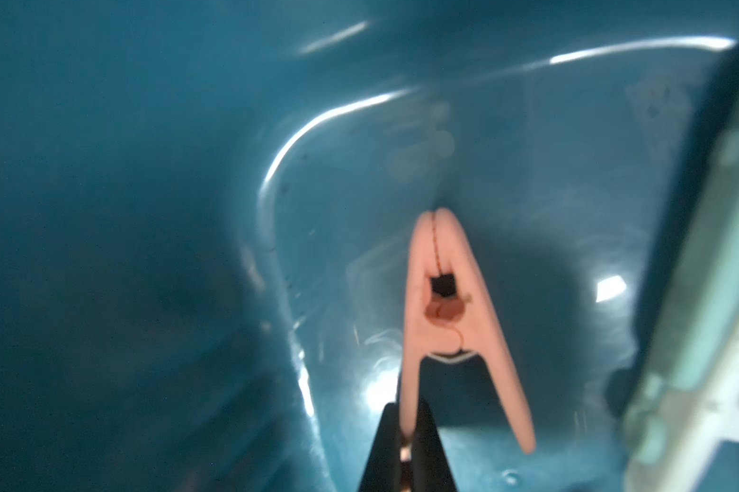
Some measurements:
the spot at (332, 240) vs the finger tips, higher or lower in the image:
Higher.
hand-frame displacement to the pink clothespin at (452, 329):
Right: 1.1 cm / up: 3.4 cm / back: 0.2 cm.
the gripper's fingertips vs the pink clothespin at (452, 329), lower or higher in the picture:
Lower.
